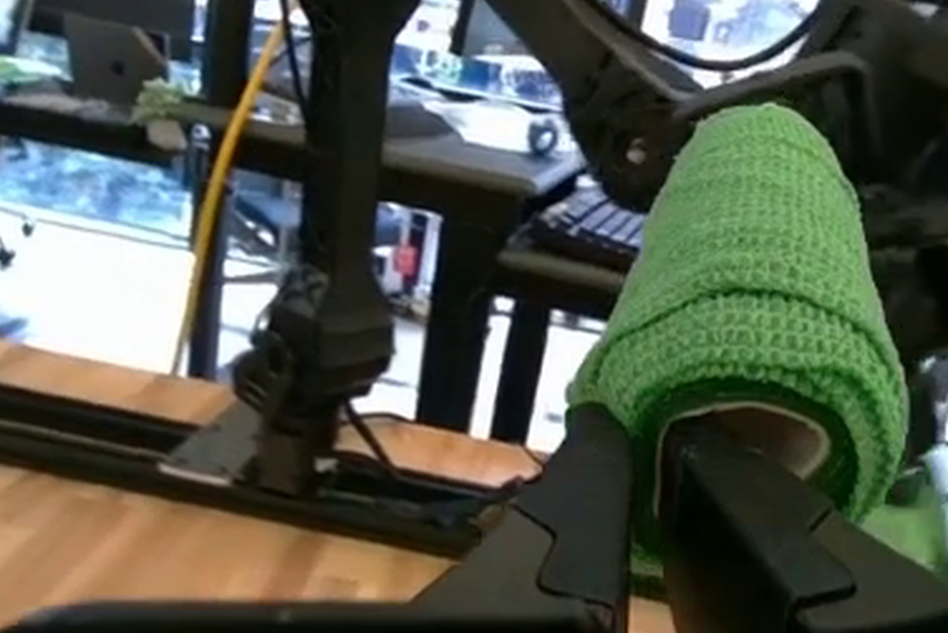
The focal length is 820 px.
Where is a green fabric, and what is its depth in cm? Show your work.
Pixel: (747, 321)
Opposite edges: (581, 371), (876, 293)
Span in pixels = sqrt((876 - 581)^2 + (371 - 293)^2) = 305 px
Actual span: about 4.0 cm
Depth = focal length * actual span / span in pixels = 820 * 4.0 / 305 = 10.8 cm
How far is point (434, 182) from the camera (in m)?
0.887
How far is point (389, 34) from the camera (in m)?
0.495
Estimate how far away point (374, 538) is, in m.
0.567
